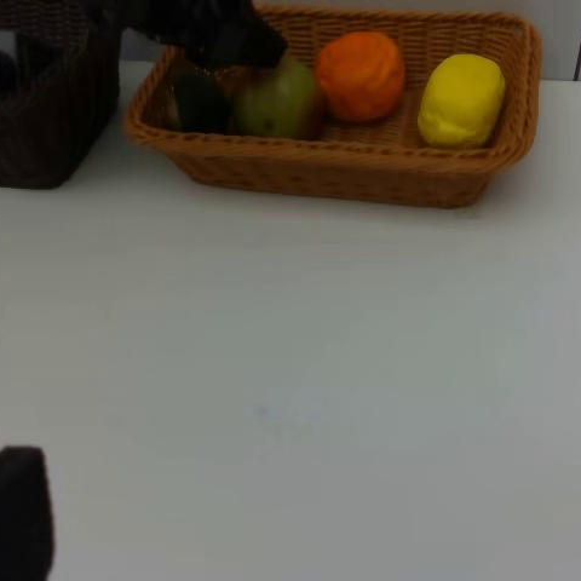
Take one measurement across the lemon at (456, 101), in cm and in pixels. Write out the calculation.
Actual size ≈ 5.7 cm
Edge pixels: (424, 93), (499, 112)
Size in pixels = √((499 − 424)² + (112 − 93)²) = 77 px
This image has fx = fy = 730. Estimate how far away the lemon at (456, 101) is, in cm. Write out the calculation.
Distance from the camera = focal length × actual size ÷ size in pixels = 730 × 5.7 ÷ 77 = 54.0 cm
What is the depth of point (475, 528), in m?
0.383
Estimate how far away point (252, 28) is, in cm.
49.8
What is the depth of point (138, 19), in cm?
46.1
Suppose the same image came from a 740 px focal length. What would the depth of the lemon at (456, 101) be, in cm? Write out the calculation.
Distance from the camera = focal length × actual size ÷ size in pixels = 740 × 5.7 ÷ 77 = 54.8 cm
